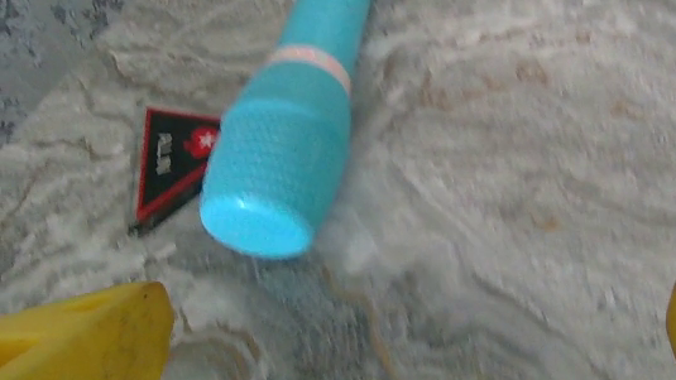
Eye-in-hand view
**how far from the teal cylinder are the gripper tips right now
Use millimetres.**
about 102mm

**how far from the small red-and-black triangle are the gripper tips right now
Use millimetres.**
about 148mm

